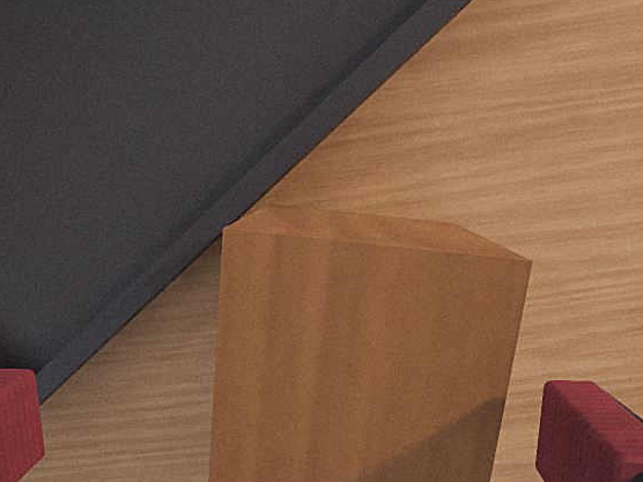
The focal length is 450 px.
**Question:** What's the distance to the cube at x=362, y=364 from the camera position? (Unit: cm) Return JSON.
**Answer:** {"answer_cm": 8.6}

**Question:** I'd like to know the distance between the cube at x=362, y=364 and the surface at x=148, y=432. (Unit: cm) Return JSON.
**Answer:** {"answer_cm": 10.3}

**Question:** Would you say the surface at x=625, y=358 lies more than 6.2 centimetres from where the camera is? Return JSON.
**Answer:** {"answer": true}

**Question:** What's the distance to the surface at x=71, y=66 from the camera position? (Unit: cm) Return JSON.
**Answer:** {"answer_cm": 13.2}

